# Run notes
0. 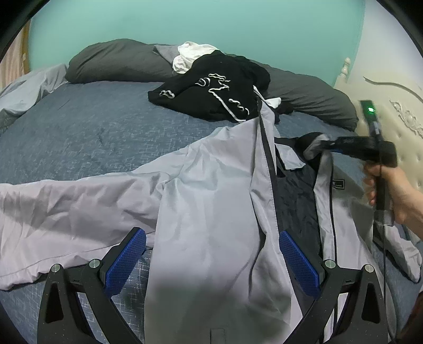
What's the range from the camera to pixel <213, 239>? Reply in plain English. 14.2 cm.
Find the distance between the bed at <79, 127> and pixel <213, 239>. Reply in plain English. Somewhere around 41.9 cm.
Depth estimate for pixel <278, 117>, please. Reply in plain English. Approximately 55.9 cm.
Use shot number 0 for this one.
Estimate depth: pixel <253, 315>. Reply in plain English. Its depth is about 12.5 cm.
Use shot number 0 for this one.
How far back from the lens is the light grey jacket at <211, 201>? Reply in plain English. It's roughly 17.6 cm from the lens.
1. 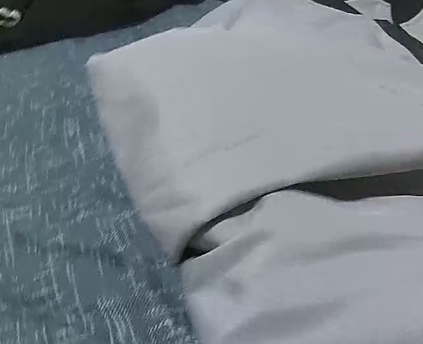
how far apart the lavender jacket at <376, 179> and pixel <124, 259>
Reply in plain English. approx 11.1 cm
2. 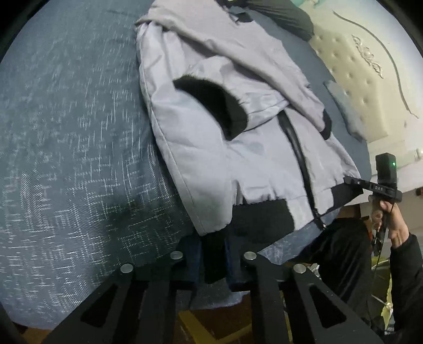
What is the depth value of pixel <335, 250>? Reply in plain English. About 29.4 cm from the camera.
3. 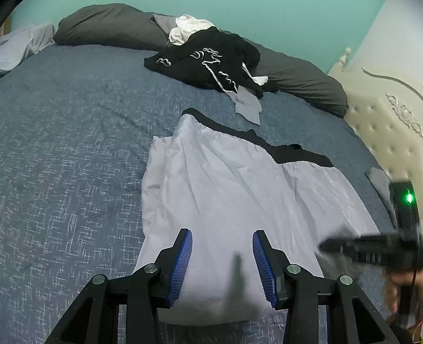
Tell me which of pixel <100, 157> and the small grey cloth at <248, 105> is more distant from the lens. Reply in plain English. The small grey cloth at <248, 105> is the more distant one.
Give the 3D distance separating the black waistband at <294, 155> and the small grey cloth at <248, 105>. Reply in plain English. Around 24.2 cm.
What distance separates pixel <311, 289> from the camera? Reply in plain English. I'd estimate 5.4 cm.
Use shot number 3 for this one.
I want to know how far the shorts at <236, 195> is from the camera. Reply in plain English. The depth is 21.1 cm.
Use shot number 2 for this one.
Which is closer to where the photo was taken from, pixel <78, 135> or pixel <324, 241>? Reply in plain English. Closer: pixel <78, 135>
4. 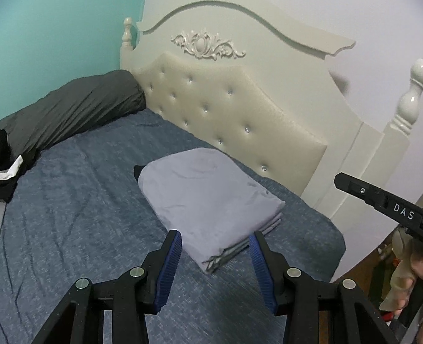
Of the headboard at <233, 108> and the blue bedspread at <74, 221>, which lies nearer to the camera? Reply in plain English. the blue bedspread
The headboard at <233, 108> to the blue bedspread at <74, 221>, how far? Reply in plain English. approx 61.2 cm
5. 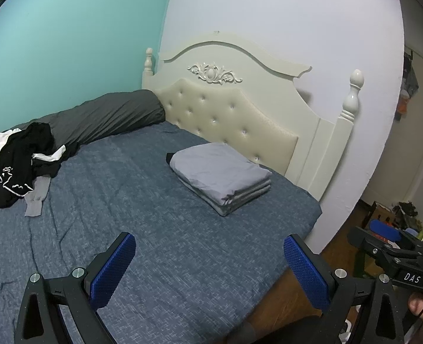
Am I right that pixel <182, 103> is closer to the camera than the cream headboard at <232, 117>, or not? no
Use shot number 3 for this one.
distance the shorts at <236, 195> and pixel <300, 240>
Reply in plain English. Looks like 13.1 cm.
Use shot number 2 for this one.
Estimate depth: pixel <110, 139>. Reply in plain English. Somewhere near 13.5 cm.
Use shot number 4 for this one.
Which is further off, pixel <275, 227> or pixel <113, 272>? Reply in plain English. Probably pixel <275, 227>.
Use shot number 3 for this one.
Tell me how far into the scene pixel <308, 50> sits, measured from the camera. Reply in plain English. Its depth is about 99.4 cm.
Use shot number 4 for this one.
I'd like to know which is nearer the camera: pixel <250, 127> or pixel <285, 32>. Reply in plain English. That would be pixel <285, 32>.
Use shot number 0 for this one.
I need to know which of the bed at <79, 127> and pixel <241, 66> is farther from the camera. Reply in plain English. Pixel <241, 66> lies farther out.
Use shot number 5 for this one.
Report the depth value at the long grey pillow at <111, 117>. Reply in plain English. 94.9 cm, roughly.
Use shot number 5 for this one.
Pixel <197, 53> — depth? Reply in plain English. That's 88.1 cm.
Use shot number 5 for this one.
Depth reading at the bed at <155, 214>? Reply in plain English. Approximately 55.4 cm.
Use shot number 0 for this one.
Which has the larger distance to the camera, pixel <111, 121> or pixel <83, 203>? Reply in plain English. Pixel <111, 121>, I'd say.
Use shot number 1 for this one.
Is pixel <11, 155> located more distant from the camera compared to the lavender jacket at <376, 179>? yes
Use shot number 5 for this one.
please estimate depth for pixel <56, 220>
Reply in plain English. The depth is 43.0 cm.
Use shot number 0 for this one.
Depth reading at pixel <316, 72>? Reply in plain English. Pixel <316, 72> sits about 84.8 cm away.
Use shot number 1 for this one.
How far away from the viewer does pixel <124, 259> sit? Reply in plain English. 17.2 cm.
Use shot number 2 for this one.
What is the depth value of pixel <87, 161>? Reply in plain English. 11.9 cm from the camera.
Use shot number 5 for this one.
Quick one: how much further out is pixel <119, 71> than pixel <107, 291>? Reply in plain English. 104.1 cm.
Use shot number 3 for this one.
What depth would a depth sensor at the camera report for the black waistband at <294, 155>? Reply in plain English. The camera is 39.3 cm from the black waistband at <294, 155>.
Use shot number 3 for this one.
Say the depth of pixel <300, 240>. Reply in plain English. Close to 23.7 cm.
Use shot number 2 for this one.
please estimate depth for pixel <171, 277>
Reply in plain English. 6.0 cm, roughly.
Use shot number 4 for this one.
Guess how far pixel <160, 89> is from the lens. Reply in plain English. Looks like 84.6 cm.
